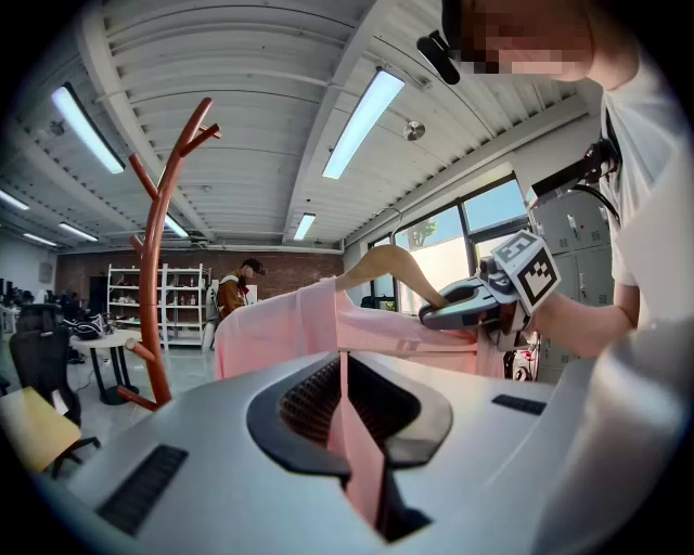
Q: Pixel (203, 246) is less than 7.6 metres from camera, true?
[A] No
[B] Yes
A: B
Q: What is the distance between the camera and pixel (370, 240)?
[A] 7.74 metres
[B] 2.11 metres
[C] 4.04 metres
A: C
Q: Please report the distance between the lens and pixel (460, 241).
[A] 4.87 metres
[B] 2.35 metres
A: B
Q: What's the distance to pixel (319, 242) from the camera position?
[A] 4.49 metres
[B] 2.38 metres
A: A
